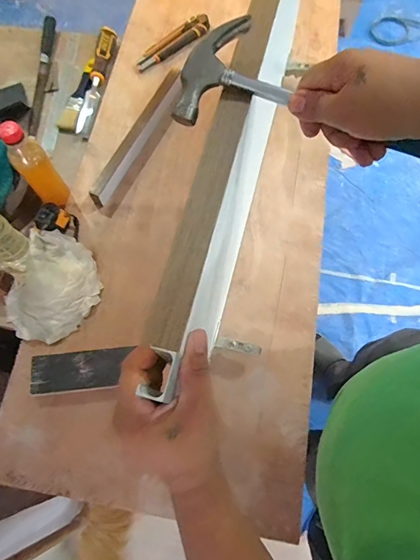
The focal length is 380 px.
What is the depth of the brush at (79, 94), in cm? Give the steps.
Edges: (92, 57), (66, 133)
Physical span across the line of sight ~ 16.1 cm
Span in the image = sqrt((92 - 66)**2 + (133 - 57)**2) = 80 px
Depth = focal length * physical span / span in the image = 380 * 16.1 / 80 = 76.5 cm
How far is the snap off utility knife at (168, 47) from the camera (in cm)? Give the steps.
Edges: (136, 67), (208, 19)
Physical span across the line of sight ~ 18.3 cm
Span in the image = sqrt((208 - 136)**2 + (67 - 19)**2) = 87 px
Depth = focal length * physical span / span in the image = 380 * 18.3 / 87 = 79.9 cm
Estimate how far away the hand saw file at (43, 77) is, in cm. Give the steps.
Edges: (51, 16), (33, 136)
Physical span across the line of sight ~ 25.7 cm
Span in the image = sqrt((51 - 33)**2 + (136 - 16)**2) = 121 px
Depth = focal length * physical span / span in the image = 380 * 25.7 / 121 = 80.7 cm
